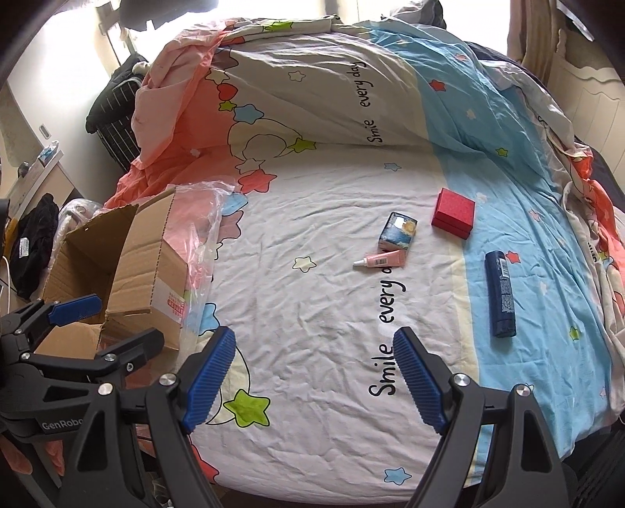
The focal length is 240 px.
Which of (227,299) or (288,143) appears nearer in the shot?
(227,299)

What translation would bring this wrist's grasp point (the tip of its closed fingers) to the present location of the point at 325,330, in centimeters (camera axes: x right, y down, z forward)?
(1.5, 4.6, 17.6)

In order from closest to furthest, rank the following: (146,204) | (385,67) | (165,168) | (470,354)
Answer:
(146,204)
(470,354)
(385,67)
(165,168)

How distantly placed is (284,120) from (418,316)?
0.467m

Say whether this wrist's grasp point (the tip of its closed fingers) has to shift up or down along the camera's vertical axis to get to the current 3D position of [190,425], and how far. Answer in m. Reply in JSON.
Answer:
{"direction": "down", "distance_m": 0.018}

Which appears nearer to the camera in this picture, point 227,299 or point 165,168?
point 227,299

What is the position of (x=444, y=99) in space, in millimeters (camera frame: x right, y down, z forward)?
(272, -347, 351)

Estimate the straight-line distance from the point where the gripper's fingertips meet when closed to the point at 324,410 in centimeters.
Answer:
19.0

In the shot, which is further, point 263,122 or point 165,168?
point 165,168

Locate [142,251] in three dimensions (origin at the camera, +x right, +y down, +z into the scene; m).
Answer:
(-0.170, -0.016, 0.195)

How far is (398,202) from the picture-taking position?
0.398 meters

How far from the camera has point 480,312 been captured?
0.935 feet

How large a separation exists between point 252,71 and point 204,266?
0.417 m

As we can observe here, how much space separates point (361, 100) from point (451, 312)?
421mm

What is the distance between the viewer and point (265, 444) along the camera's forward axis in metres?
0.240

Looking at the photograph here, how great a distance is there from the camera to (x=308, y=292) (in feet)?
1.097

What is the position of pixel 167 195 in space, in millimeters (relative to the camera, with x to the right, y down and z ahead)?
(-161, -79, 222)

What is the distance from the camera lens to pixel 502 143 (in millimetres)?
371

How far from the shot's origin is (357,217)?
39.0 cm

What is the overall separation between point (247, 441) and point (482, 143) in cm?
72.1

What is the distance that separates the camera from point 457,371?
0.833 ft

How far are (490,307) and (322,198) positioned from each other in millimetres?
339

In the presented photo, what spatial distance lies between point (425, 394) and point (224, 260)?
1.201 feet

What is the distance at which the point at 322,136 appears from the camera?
0.480 metres

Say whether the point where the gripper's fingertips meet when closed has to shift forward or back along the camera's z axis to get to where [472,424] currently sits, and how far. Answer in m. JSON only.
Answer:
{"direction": "back", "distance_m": 0.079}

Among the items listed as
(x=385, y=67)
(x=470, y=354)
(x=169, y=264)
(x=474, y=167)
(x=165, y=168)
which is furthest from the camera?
(x=165, y=168)

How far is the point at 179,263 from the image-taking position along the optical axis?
347 mm
